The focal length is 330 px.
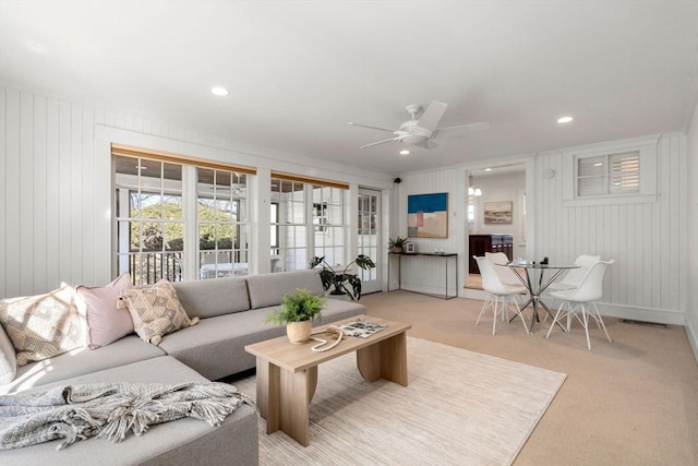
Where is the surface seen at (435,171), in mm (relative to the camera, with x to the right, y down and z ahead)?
(1714, -1208, 6547)

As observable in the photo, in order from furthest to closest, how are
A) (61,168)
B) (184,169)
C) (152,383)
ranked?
(184,169)
(61,168)
(152,383)

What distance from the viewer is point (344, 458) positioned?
5.83 feet

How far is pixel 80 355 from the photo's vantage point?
2.16 metres

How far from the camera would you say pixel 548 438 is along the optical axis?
76.7 inches

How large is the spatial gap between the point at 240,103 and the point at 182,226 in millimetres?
1754

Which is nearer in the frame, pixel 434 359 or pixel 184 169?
pixel 434 359

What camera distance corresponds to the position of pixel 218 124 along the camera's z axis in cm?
393

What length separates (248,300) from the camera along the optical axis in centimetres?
351

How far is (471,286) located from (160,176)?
5.40m

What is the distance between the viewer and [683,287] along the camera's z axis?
4238 mm

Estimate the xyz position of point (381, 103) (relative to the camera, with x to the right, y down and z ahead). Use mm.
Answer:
(315, -1271, 3242)

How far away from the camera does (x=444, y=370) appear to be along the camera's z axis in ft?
9.48

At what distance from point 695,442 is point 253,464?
246 centimetres

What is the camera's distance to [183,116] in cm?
365

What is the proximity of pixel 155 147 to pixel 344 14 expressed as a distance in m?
2.82

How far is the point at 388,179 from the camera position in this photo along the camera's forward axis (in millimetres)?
6965

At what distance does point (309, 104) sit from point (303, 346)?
2.32 metres

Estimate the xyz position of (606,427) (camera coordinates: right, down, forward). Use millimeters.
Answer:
(1604, 1207, 2059)

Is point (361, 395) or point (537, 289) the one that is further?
point (537, 289)

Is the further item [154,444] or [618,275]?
[618,275]

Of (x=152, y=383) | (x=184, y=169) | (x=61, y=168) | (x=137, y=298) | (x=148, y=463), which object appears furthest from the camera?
(x=184, y=169)

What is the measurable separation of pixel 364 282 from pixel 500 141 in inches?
139
